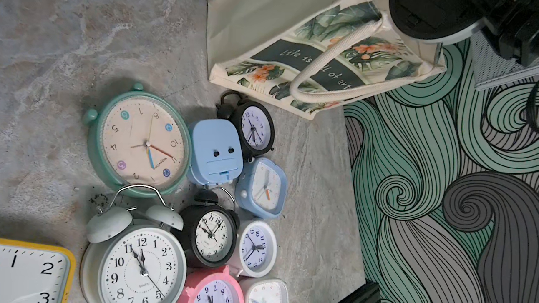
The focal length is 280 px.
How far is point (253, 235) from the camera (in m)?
0.46
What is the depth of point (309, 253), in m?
0.60
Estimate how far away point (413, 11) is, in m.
0.33
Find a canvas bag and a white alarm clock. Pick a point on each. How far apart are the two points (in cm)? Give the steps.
Canvas bag: pixel (298, 21), depth ≈ 33.9 cm
White alarm clock: pixel (134, 261), depth ≈ 31.8 cm
Gap across the image ≈ 32.8 cm
Depth gap = 33.9 - 31.8 = 2.1 cm
Total distance = √(gap across the image² + depth gap²) = √(32.8² + 2.1²) = 32.9 cm
